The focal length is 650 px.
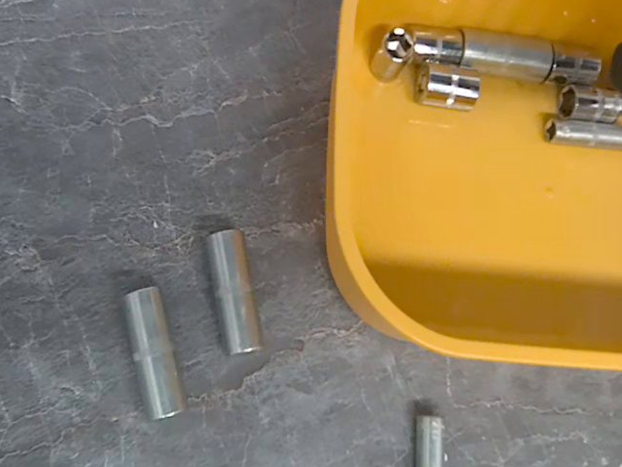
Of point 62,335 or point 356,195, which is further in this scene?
point 356,195

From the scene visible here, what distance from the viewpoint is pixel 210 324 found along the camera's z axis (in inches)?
10.75

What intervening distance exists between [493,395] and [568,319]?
0.166 ft

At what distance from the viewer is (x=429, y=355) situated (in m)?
0.291

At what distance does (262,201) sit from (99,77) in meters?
0.090

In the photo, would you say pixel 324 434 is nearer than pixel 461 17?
Yes

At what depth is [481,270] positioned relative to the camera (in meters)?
0.301

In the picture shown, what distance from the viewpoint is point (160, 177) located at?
281mm

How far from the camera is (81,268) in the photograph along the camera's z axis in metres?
0.266

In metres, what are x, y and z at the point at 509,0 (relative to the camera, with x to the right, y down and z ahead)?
(0.092, -0.102, 0.299)

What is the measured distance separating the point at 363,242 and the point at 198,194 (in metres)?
0.076

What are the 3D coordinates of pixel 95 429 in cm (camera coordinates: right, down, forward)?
(-8.5, 7.2, 25.5)

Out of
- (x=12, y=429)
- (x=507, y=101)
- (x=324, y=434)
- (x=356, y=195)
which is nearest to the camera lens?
(x=12, y=429)

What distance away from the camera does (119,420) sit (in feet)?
0.846

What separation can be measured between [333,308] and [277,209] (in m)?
0.048

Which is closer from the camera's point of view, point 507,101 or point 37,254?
point 37,254

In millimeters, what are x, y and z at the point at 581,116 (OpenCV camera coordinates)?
(132, -54, 316)

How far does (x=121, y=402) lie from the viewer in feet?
0.852

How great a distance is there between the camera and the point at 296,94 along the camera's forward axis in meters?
0.304

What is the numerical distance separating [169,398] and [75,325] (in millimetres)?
49

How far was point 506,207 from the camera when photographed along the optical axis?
0.310 meters

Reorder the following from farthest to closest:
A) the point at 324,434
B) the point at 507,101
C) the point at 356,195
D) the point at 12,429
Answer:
the point at 507,101 > the point at 356,195 > the point at 324,434 > the point at 12,429

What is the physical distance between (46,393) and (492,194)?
21.2 centimetres
